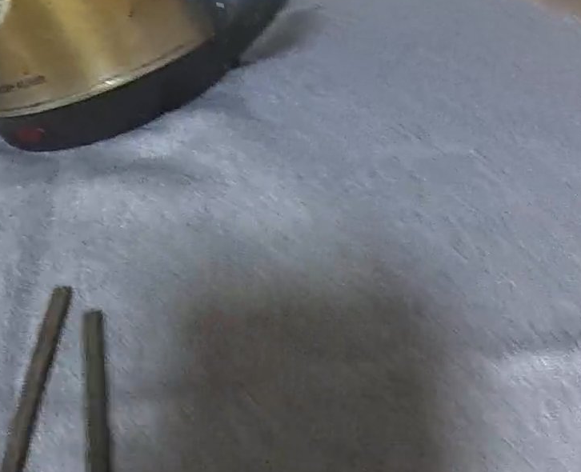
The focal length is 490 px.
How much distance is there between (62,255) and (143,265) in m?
0.04

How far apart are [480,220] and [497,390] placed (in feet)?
0.21

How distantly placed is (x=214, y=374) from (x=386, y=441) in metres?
0.05

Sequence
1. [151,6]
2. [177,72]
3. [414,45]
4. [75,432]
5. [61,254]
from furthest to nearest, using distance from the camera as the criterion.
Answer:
[414,45] > [177,72] > [151,6] > [61,254] > [75,432]

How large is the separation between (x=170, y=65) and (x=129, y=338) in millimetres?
133

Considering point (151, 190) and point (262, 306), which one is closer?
point (262, 306)

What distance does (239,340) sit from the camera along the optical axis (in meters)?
0.14

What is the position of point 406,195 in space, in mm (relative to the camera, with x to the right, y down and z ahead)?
(43, -16, 178)

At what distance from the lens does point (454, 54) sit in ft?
0.83

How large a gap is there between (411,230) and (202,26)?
13.3cm

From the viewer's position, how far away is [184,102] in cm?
23.3

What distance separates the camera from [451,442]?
0.12 metres

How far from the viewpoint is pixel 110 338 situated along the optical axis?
0.482 ft

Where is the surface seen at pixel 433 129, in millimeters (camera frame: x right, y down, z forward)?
(63, -48, 205)

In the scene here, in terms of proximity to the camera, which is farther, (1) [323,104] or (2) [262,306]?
(1) [323,104]

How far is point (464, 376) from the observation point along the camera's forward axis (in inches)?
5.12

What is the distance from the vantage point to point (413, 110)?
0.21 meters

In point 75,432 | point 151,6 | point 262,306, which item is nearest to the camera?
point 75,432

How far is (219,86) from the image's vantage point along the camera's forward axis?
0.24 meters

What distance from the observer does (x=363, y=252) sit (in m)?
0.16

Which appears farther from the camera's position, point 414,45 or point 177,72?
point 414,45

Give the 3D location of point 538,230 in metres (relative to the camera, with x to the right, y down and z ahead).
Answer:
(0.091, -0.008, 0.165)

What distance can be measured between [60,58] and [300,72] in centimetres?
11.5
